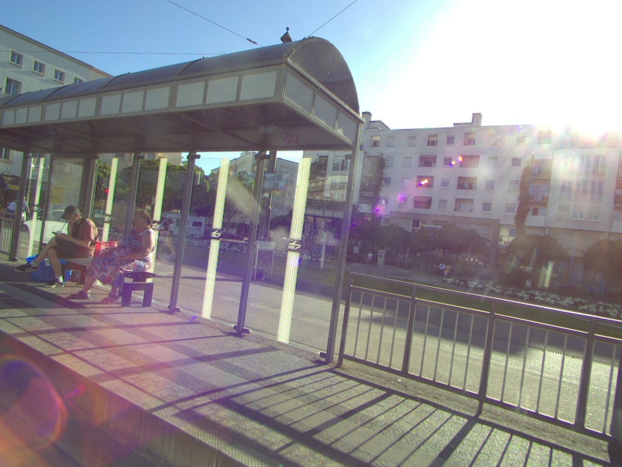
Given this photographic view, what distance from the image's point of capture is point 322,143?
4391mm

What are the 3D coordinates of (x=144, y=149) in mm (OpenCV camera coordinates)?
(-2629, -1272, 6196)

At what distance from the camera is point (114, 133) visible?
257 inches

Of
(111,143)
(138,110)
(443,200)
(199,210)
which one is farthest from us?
(443,200)

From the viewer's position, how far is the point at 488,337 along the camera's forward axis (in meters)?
8.20

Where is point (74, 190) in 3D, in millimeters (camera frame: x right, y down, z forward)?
(-4234, -727, 7068)

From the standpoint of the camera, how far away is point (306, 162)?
4457 mm

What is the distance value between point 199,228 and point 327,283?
115 feet

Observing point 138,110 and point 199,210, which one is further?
point 199,210

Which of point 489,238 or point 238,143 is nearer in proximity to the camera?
point 238,143

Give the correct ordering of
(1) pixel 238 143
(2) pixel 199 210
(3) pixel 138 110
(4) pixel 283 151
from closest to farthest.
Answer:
(3) pixel 138 110
(4) pixel 283 151
(1) pixel 238 143
(2) pixel 199 210

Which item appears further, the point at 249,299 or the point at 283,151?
the point at 249,299

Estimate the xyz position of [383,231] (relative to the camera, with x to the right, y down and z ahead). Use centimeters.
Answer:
(788, -17, 4116)

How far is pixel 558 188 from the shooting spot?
43.6 metres

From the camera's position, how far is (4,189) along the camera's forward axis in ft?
111

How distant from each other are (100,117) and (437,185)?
5173 cm

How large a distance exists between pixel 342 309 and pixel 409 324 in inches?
62.5

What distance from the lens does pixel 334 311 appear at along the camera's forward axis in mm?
8489

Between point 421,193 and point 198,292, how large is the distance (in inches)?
1916

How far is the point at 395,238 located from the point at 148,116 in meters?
45.9

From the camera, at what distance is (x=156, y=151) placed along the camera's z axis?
5907mm

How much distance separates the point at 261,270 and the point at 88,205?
252 inches

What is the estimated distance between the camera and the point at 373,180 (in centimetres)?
5670
